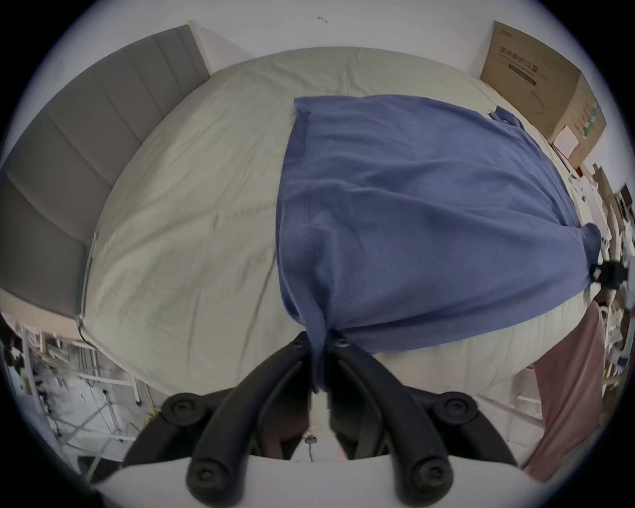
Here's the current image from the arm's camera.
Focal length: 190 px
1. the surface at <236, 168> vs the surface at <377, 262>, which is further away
That's the surface at <236, 168>.
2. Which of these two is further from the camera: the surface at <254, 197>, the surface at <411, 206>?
The surface at <254, 197> is further away.
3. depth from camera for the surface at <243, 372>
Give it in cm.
I'd estimate 11.7 cm.
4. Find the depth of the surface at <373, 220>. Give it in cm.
15.2 cm.
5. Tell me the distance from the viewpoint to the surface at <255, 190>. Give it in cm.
It's about 17.4 cm away.
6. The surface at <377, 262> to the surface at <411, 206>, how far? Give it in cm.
5.8 cm
